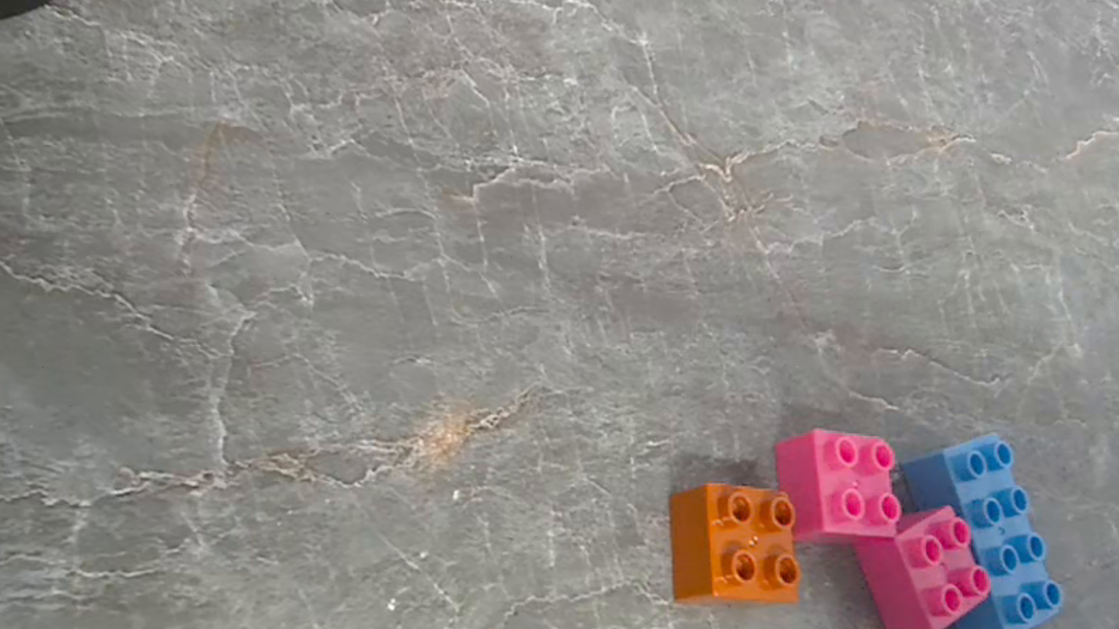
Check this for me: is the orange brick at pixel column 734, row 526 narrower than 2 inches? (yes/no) yes
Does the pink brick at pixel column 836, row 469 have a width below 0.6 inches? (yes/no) no
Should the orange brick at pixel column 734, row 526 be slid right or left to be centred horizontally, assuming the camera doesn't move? left
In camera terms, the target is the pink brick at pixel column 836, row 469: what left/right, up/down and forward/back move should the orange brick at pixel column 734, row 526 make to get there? right: 1.5 inches, up: 0.6 inches, forward: 0.9 inches
